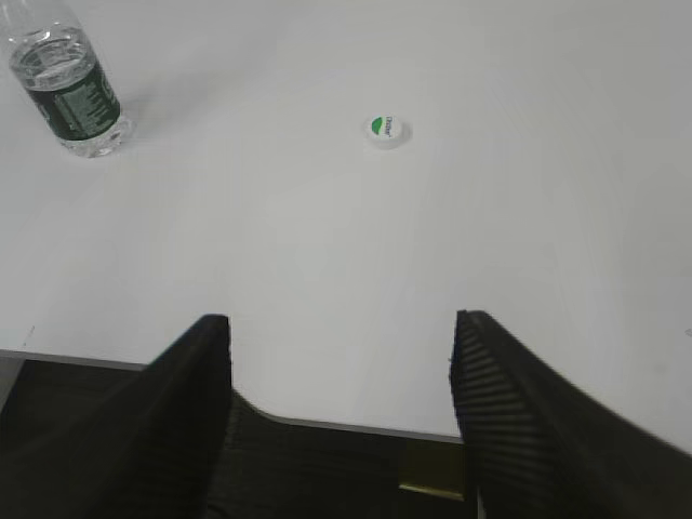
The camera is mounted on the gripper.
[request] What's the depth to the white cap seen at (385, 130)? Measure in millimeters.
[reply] 453 mm
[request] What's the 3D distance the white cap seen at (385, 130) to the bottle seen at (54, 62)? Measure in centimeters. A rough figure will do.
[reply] 26 cm
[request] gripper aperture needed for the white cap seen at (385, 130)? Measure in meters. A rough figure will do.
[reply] 0.03 m
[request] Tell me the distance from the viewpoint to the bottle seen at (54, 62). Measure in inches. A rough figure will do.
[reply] 15 in
